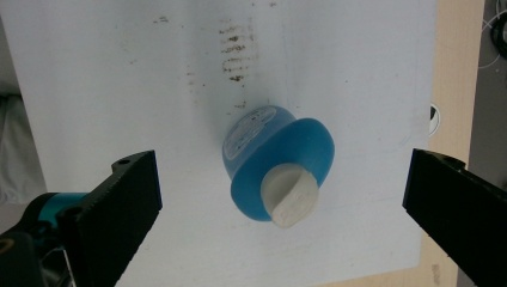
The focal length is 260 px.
Input: Given a maximum jaw aperture of 5 centimeters, is the white cap @ (289,188) narrow enough to be grasped between the jaws? Yes or no?
Output: yes
Input: Relative to the bottle @ (279,146), where is the white cap @ (289,188) along the camera's left/right, up/down and forward/back axes? Use centimeters. No need to be exact. Positive means right and down and forward.
Output: (+0, +2, -3)
